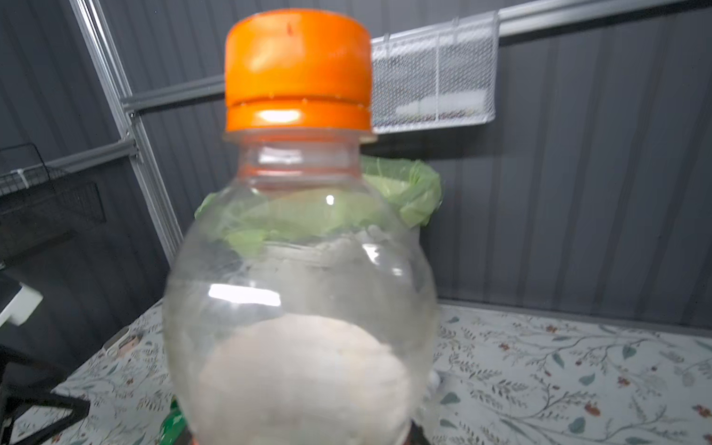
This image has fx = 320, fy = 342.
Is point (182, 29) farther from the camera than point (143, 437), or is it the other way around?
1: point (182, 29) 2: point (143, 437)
1
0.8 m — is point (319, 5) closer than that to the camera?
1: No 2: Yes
2
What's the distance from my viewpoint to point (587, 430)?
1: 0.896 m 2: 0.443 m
2
